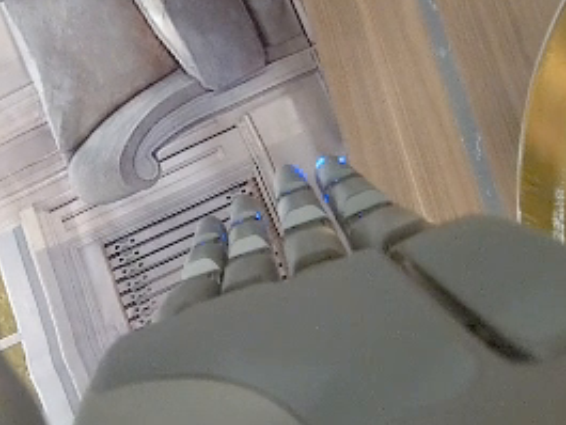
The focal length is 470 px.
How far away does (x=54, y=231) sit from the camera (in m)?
0.506

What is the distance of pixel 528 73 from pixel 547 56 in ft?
0.148

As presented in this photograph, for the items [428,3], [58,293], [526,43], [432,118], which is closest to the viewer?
[526,43]

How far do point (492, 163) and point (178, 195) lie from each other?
0.332m

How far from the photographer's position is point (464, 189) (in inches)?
12.92

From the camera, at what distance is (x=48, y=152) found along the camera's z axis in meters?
0.510

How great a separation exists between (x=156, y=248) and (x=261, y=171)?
0.143 meters

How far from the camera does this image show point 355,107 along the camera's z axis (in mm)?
484

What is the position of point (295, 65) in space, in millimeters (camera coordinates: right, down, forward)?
(11, -154, 545)

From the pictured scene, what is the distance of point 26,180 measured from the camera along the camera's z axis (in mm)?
506

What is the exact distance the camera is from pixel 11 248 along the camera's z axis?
0.500 m

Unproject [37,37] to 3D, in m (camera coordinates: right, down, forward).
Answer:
(-0.292, -0.193, 0.507)

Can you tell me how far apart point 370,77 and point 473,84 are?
15.2 centimetres

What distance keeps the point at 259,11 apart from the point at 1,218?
0.375 metres

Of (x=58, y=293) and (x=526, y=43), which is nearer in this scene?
(x=526, y=43)

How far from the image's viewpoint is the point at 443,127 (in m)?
0.330

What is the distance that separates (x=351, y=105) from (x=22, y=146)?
0.373 meters

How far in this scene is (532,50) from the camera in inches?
9.07

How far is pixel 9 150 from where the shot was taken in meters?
0.506

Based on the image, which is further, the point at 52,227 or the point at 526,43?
the point at 52,227

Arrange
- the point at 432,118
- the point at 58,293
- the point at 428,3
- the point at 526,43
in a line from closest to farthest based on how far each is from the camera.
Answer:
the point at 526,43 < the point at 428,3 < the point at 432,118 < the point at 58,293

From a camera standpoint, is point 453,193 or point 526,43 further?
point 453,193

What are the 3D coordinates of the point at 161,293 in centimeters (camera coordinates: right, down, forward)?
(-13.8, 8.4, 52.5)
